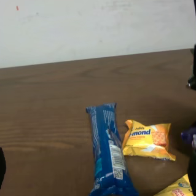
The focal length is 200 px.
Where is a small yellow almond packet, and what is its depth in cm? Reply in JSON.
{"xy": [148, 139], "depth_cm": 27.7}
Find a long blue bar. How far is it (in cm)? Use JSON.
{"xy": [107, 152], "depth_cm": 25.2}
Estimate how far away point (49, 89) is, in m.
0.476
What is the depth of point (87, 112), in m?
0.389
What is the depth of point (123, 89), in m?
0.441
